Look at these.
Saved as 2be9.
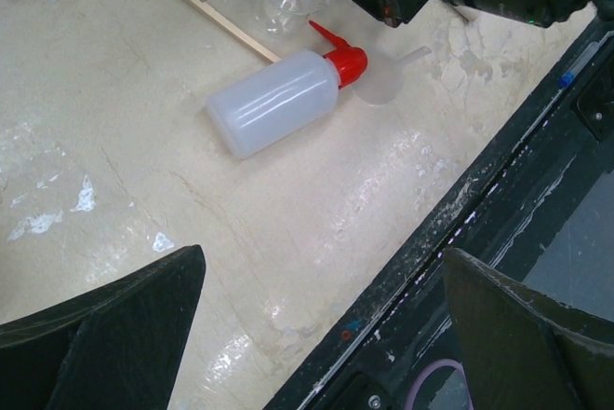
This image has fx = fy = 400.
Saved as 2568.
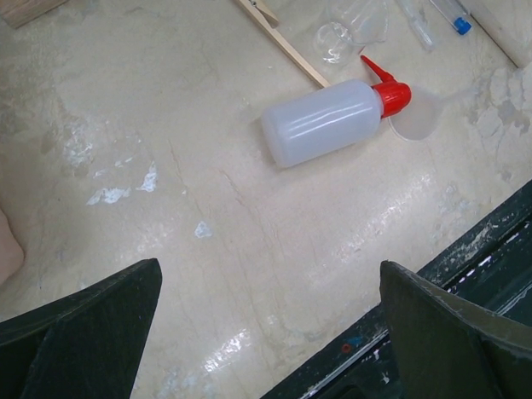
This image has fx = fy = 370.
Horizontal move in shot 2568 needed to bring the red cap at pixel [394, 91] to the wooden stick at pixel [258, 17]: left.
